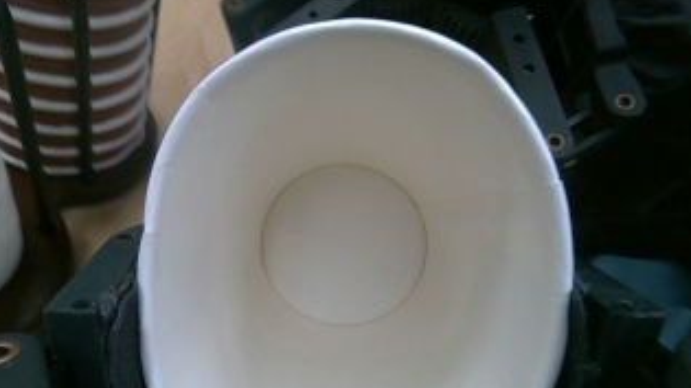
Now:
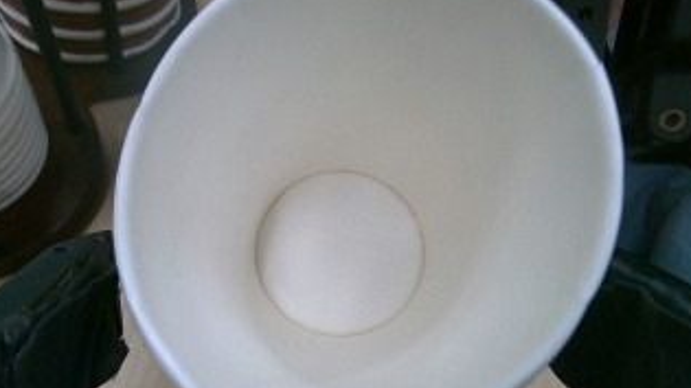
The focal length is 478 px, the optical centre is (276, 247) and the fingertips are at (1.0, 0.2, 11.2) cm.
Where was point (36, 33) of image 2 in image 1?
[25, 151]
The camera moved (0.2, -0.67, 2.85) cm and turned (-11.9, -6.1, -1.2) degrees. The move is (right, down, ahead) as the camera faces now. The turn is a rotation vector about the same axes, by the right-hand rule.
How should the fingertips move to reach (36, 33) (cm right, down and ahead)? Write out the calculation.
Same point in image 1: (25, 151)
Lens distortion: small
Corrected for the turn = (25, 151) rotated by (11.9, 6.1, 1.2) degrees = (76, 44)
Disparity in x = 76 - 36 = 40 px
Pixels from centre = 76 - 276 = -200 px
Depth = (focal length * move right - pixels from centre * move ahead) / disparity = (478 * 0.2 - (-200) * 2.85) / 40 = (95.6 - (-570)) / 40 = 665.6 / 40 = 16.6 cm
Right of the camera = (x - centre x) * depth / focal length = (36 - 276) * 16.6 / 478 = -8.3 cm
Down from the camera = (y - centre y) * depth / focal length = (33 - 247) * 16.6 / 478 = -7.4 cm
From the fingertips = (right, down, depth) - fingertips = (-8.3, -7.4, 16.6) - (1.0, 0.2, 11.2) = (-9.3, -7.6, 5.4) cm
Between the fingers? no
